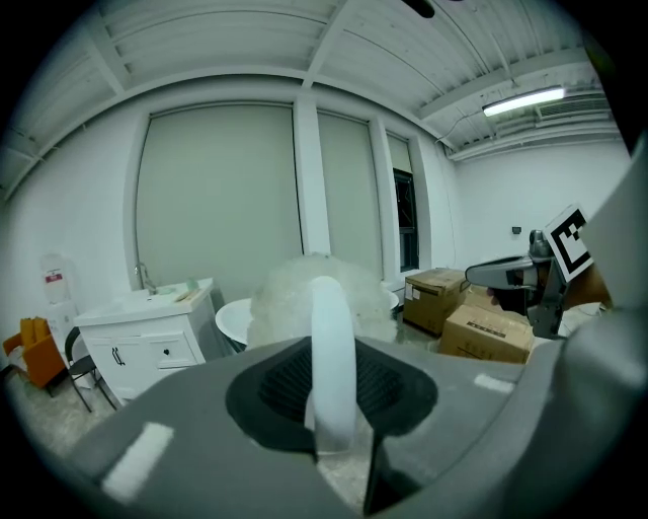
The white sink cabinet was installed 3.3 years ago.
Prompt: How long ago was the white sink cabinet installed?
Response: The white sink cabinet was installed 3.3 years ago.

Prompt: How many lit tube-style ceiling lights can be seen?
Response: Just one

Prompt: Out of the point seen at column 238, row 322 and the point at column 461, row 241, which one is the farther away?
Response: point at column 461, row 241

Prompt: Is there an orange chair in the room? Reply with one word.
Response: Yes

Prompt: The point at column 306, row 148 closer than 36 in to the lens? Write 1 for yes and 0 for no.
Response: 0

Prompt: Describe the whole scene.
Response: A wide fisheye view shows a white-walled room with tall windows, most of them covered by pale shades. A white sink cabinet and some chairs are on the left, while cardboard boxes and a black-and-white marker board are on the right. Part of the gripper fills the foreground, with a pale fluffy object just beyond it.

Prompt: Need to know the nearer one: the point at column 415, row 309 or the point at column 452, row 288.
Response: point at column 452, row 288

